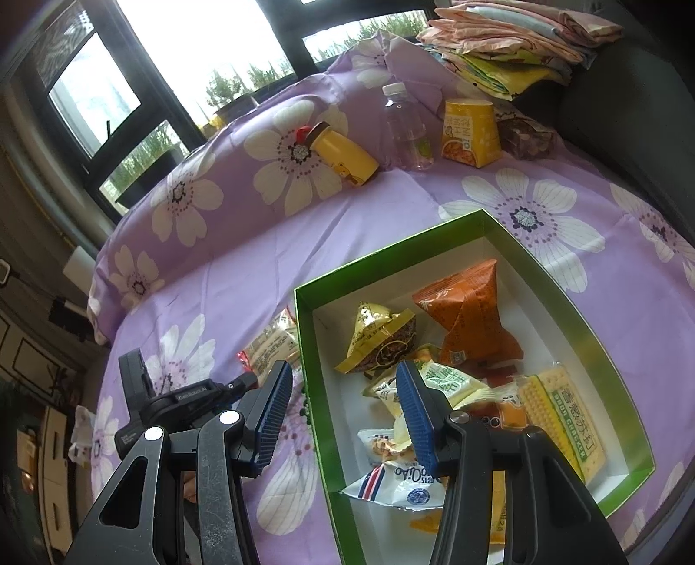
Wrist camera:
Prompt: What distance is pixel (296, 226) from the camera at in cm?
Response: 45.7

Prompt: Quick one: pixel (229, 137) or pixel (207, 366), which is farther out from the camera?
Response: pixel (229, 137)

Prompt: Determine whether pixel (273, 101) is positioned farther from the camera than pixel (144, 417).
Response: Yep

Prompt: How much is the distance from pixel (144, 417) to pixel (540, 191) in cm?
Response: 54.9

